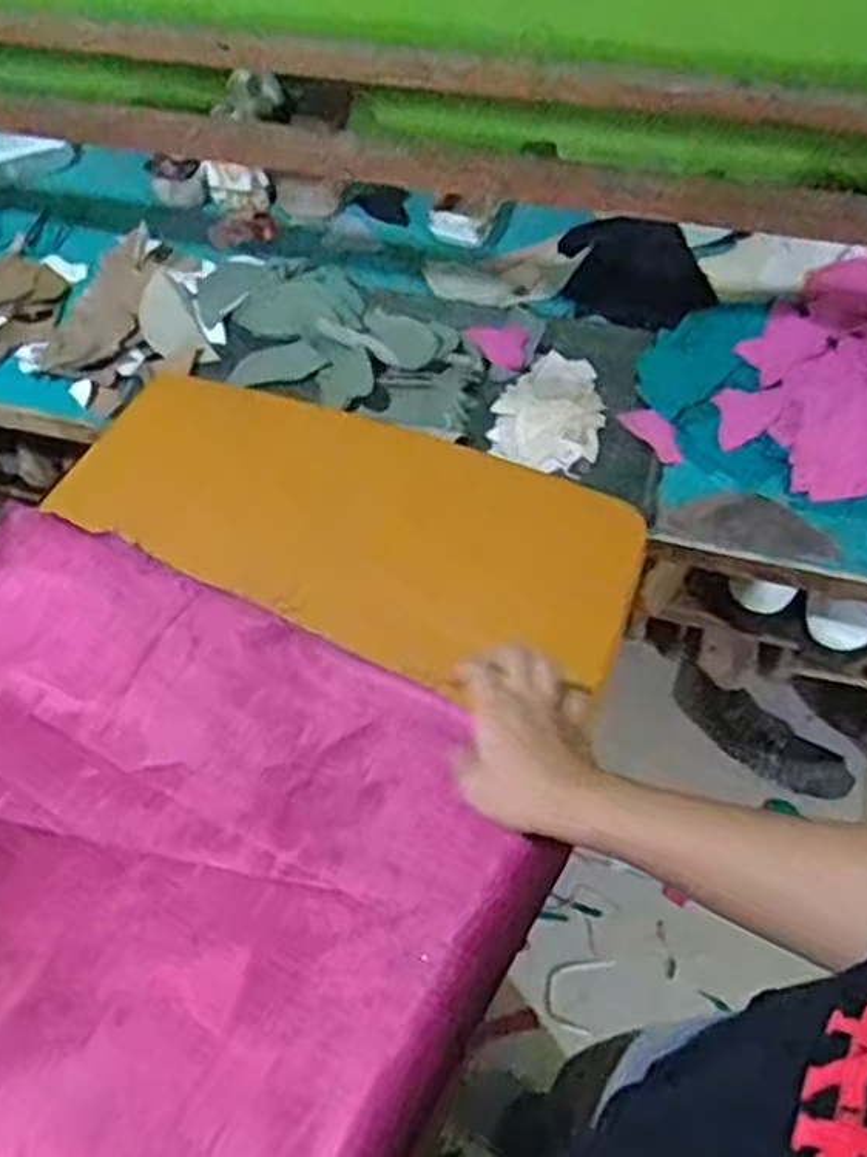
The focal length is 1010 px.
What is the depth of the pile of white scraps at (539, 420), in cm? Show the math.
Endpoints: (550, 352), (549, 473)
True size ≈ 11.9 cm
Apparent size = √((550 − 549)² + (473 − 352)²) = 121 px
Distance from the camera = focal length × true size / apparent size = 1010 × 11.9 / 121 = 99.3 cm
